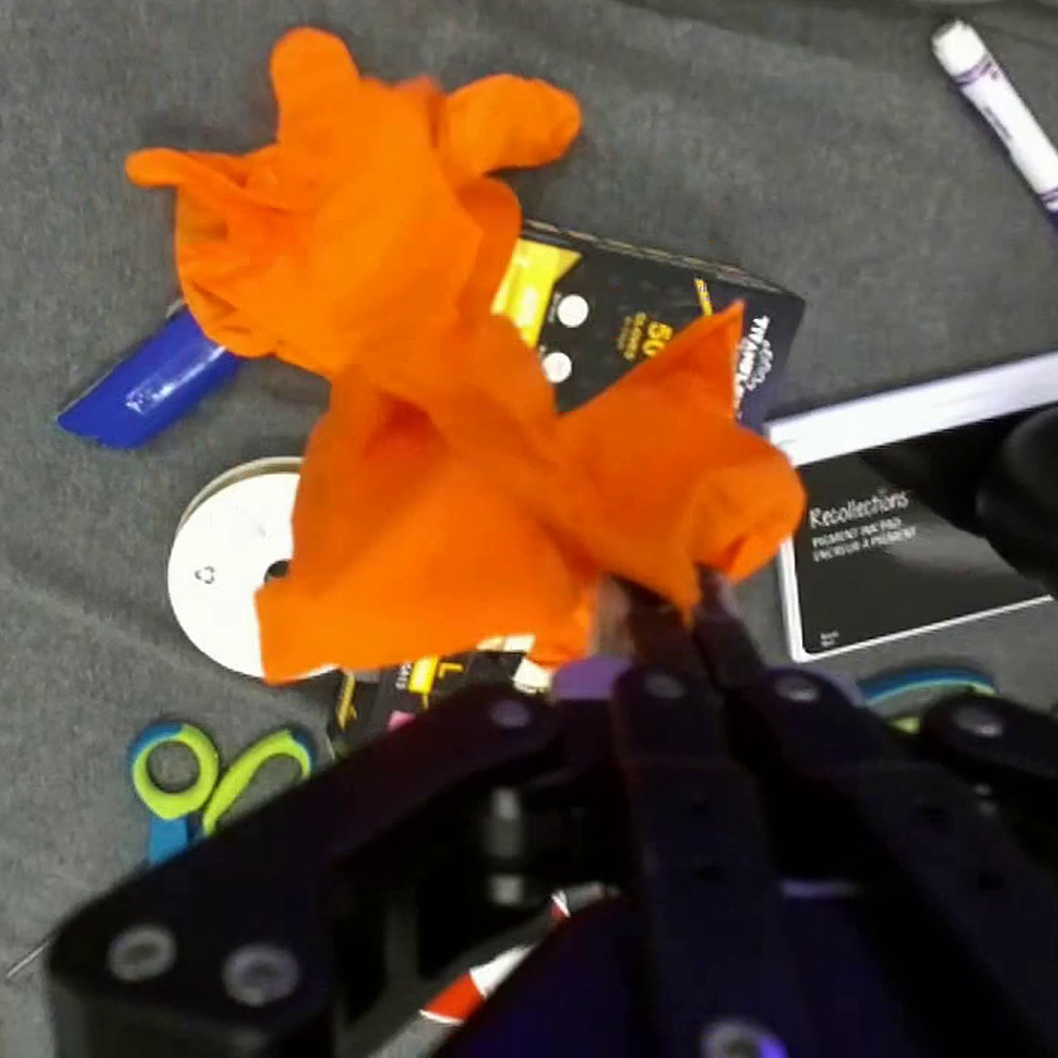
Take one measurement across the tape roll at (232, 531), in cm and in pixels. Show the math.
Actual span ≈ 8.9 cm
Opposite edges: (206, 655), (252, 463)
Apparent span = √((252 − 206)² + (655 − 463)²) = 197 px
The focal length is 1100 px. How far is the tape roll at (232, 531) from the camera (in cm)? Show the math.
Distance = focal length × actual span / apparent span = 1100 × 8.9 / 197 = 49.7 cm
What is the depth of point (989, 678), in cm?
56.2
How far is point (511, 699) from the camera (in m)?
0.122
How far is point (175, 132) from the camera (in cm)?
42.3
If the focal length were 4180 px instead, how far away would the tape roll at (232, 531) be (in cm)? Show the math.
Distance = focal length × actual span / apparent span = 4180 × 8.9 / 197 = 188.8 cm
